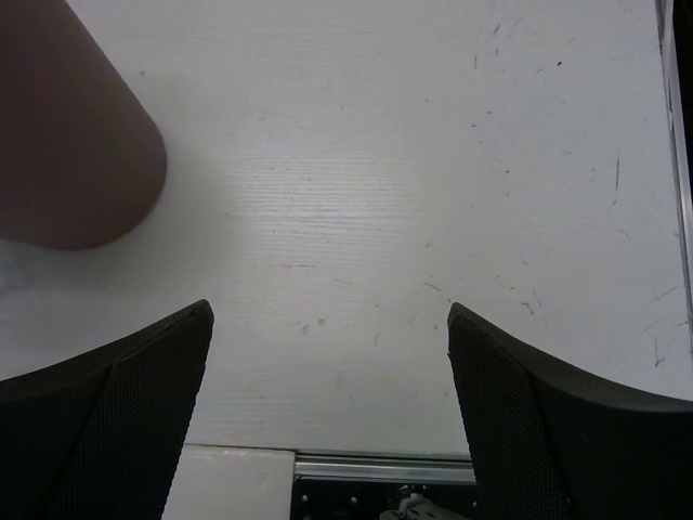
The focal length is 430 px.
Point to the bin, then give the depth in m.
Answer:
(65, 131), 0.243 m

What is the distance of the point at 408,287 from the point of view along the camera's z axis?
0.38 meters

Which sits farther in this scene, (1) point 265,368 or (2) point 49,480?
(1) point 265,368

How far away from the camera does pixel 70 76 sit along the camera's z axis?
0.23 m

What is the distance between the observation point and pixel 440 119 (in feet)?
1.33

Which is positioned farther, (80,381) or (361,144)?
(361,144)

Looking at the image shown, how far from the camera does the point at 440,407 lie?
1.183 feet

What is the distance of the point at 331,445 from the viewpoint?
0.35 metres

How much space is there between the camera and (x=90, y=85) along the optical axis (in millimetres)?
250

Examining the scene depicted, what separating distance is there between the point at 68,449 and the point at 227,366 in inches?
11.79

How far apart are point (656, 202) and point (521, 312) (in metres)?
0.17

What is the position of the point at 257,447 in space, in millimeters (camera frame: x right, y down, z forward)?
(-75, 152, 354)

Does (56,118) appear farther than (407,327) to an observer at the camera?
No

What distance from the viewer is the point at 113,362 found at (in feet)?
0.30

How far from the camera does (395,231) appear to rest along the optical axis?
385 millimetres

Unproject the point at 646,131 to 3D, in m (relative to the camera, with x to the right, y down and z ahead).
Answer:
(0.291, -0.131, 0.406)

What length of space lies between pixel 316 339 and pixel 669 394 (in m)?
0.31

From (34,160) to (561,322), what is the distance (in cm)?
40.6
